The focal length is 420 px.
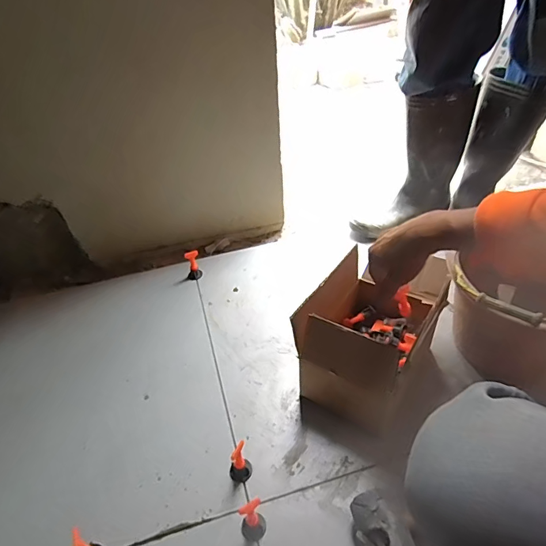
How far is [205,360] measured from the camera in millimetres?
829

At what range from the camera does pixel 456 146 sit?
3.089 ft

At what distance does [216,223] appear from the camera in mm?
1157

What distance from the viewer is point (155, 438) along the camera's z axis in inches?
27.98

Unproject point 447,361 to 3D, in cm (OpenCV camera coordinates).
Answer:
(31.7, 16.0, 77.1)

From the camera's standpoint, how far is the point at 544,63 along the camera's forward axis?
2.532 ft

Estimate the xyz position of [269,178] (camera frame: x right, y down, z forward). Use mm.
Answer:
(-10, -246, 1101)

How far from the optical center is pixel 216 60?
92.8 centimetres

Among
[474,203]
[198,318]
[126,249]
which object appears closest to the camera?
[198,318]

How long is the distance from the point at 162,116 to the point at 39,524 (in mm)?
859

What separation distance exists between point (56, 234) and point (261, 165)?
0.536 meters

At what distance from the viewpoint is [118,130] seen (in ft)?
3.452

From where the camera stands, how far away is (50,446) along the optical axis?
0.727m

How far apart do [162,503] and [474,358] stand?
1.888 feet

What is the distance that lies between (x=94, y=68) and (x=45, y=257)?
1.555 feet

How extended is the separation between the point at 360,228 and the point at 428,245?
575 mm

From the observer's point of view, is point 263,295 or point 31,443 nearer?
point 31,443

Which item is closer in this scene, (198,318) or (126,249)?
(198,318)

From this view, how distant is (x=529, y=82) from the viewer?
0.846 meters

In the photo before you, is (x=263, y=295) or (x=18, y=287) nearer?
(x=263, y=295)

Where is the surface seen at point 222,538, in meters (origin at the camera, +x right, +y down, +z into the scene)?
(-0.070, 0.369, 0.590)

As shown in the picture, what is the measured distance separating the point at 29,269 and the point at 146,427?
61.0 centimetres

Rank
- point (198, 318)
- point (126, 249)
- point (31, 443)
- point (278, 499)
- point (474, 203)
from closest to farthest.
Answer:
point (278, 499), point (31, 443), point (198, 318), point (474, 203), point (126, 249)
